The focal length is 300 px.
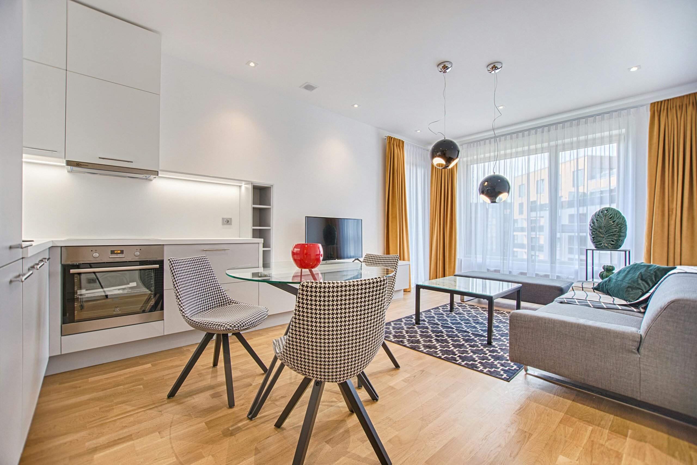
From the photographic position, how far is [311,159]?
4.18m

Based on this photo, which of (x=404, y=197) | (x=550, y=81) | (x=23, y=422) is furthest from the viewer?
(x=404, y=197)

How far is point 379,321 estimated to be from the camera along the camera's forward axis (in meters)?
1.37

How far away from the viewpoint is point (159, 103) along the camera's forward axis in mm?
2711

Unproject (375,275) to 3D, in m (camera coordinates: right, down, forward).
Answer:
(0.19, 0.31, 2.15)

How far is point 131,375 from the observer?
222 cm

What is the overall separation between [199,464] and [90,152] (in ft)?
7.90

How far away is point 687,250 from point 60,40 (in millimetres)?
6362

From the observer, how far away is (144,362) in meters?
2.45

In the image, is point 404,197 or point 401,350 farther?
point 404,197

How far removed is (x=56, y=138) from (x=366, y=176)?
12.1 feet

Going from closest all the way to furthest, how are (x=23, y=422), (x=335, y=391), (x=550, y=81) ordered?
(x=23, y=422), (x=335, y=391), (x=550, y=81)

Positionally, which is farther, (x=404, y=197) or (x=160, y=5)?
(x=404, y=197)

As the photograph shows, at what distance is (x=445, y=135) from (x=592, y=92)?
7.29 feet

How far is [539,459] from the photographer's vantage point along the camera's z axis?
141cm

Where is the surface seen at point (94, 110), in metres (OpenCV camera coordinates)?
(-2.02, -0.97, 2.42)

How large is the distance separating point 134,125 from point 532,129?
17.7ft

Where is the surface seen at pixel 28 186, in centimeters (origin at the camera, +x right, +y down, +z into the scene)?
(-264, -38, 250)

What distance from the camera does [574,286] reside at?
11.9ft

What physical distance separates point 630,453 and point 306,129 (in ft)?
13.5

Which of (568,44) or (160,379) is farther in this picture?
(568,44)

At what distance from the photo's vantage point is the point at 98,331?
2.36 m

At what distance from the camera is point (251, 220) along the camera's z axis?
11.5 ft
